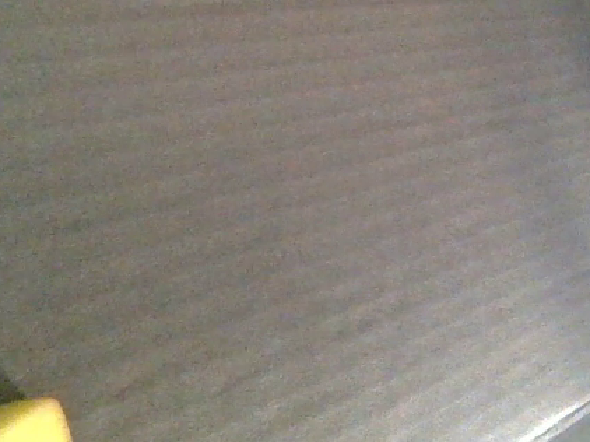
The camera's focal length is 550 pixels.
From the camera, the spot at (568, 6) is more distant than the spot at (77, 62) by 0.073 m.
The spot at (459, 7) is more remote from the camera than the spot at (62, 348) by 0.056 m.
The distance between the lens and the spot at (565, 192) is 0.169 m.
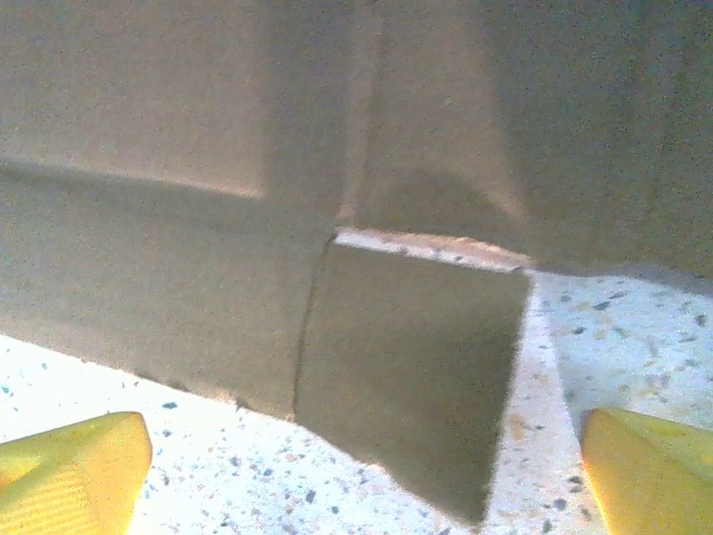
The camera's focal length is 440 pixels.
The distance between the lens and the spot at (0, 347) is 0.143 m.
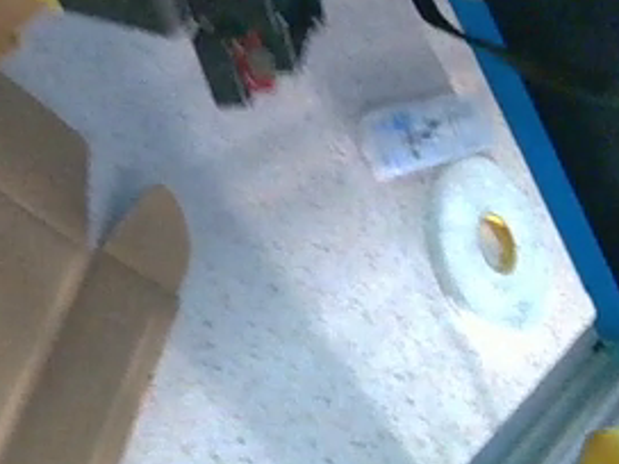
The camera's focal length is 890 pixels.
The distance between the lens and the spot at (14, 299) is 0.368 m.
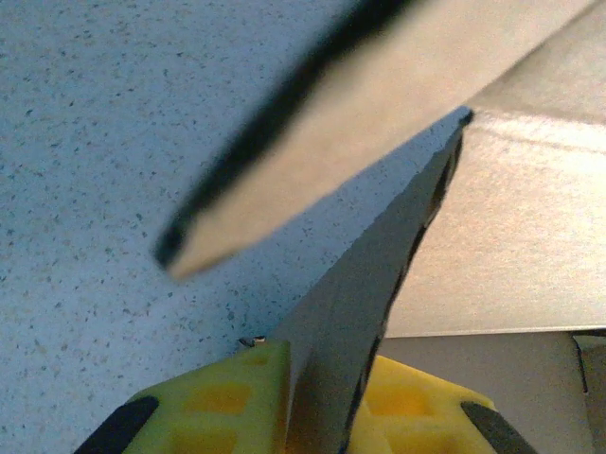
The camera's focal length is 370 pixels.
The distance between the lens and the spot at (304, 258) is 0.252 m.
